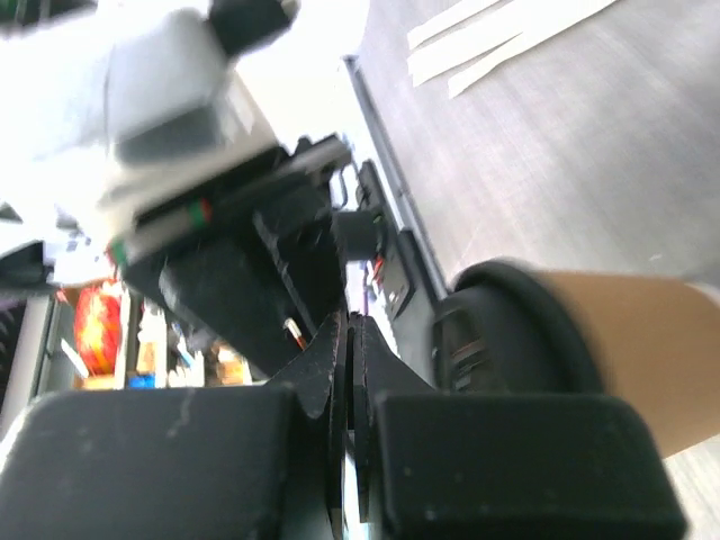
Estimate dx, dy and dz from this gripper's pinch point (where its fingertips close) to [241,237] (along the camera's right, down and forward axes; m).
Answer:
(-0.031, -0.027, -0.026)

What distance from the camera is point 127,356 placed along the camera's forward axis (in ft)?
11.974

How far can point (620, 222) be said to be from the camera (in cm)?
21.2

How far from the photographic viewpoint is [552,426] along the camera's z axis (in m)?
0.033

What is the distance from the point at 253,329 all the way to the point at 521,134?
22.1 centimetres

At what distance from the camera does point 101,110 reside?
0.070 metres

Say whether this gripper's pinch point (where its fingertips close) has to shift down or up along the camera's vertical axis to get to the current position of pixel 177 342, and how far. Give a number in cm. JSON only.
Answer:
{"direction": "down", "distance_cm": 61.0}

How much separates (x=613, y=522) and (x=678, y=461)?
0.704 ft

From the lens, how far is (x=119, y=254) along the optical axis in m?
0.117

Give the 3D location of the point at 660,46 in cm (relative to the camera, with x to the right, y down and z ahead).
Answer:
(12.8, -9.6, 18.7)

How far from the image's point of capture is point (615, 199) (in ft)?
0.701

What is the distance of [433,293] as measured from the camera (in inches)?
16.60

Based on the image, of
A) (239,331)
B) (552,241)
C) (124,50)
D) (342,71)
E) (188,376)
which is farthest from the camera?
(188,376)

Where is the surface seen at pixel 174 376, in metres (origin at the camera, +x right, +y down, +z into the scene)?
(-1.523, 0.871, 3.576)

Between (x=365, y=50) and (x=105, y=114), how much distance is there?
55.0 centimetres

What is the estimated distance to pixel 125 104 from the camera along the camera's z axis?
0.070 m

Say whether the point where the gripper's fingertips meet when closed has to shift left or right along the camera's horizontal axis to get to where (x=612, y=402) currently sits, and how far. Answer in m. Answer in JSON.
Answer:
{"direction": "right", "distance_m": 0.023}

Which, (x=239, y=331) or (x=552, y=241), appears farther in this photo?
(x=552, y=241)

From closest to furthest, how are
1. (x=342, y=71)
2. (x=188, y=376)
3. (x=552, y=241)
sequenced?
(x=552, y=241)
(x=342, y=71)
(x=188, y=376)

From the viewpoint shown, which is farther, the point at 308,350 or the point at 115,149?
the point at 308,350

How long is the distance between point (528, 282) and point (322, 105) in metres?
0.663

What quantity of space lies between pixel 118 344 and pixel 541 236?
13.507ft

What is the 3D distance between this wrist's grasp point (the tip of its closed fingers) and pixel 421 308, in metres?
0.293

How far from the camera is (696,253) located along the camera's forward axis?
17.8cm

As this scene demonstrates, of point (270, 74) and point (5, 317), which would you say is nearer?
point (270, 74)

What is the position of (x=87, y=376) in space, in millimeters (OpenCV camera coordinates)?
(-2241, 871, 3562)

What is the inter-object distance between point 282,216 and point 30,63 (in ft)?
0.213
